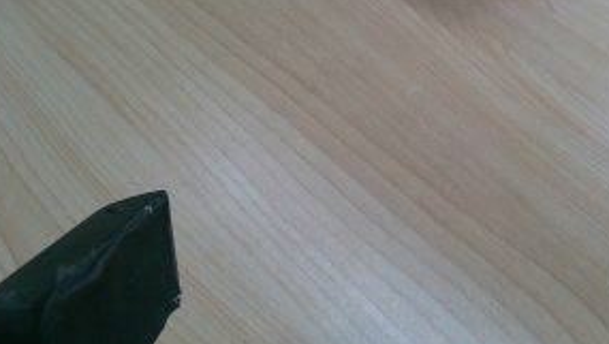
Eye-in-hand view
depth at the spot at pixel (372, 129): 0.219 meters.
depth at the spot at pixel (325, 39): 0.254 meters.
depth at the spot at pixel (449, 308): 0.170 meters.
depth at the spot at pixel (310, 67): 0.243 meters.
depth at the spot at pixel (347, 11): 0.267 meters.
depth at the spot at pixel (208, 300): 0.177 meters.
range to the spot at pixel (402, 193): 0.199 meters.
